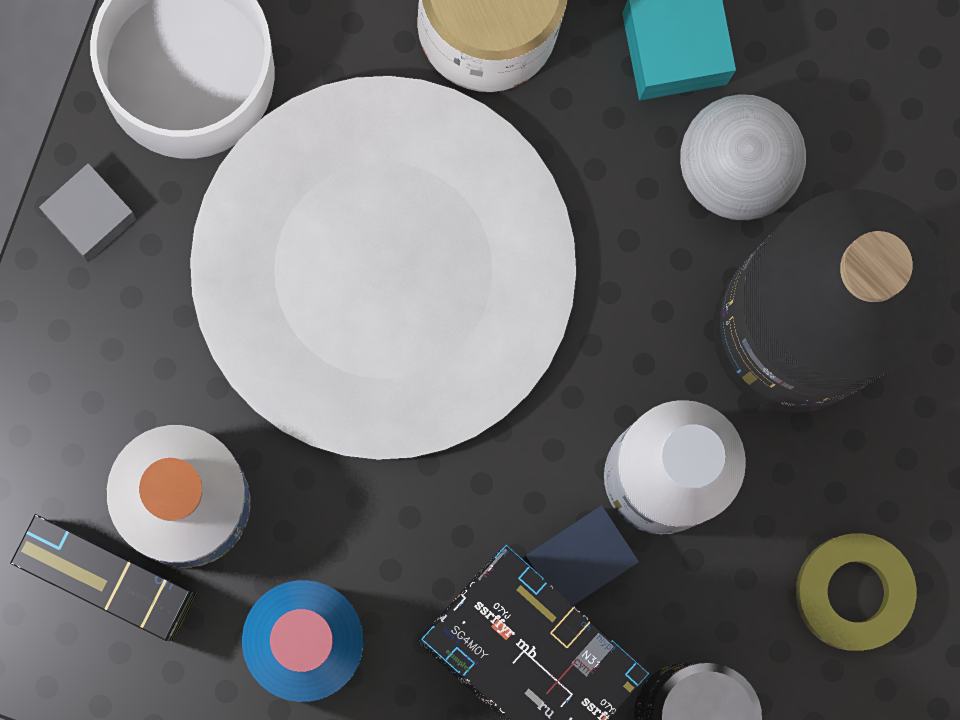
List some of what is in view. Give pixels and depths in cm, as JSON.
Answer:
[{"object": "block", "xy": [583, 556], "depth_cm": 187.7}, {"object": "box", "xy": [529, 648], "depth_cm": 173.5}]

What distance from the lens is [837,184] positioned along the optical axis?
1934mm

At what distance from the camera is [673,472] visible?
5.685 ft

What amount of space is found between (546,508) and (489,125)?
7.96 inches

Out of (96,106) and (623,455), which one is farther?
(96,106)

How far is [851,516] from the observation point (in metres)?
1.920

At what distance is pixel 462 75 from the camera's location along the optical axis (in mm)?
1892

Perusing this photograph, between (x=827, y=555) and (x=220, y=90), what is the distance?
0.399m

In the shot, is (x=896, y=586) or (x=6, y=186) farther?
(x=6, y=186)

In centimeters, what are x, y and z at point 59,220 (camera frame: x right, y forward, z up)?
(-21.6, 188.6, 7.2)

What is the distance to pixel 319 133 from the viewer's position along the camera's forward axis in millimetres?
1915

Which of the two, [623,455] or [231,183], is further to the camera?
[231,183]

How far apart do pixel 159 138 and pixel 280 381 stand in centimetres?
14.4

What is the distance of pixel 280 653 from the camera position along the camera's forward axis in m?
1.768

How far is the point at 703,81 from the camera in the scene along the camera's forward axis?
75.15 inches

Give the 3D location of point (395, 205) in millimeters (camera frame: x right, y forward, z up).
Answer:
(-44, 1922, 81)

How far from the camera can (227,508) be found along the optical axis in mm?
1795

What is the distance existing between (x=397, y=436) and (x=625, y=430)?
0.396ft
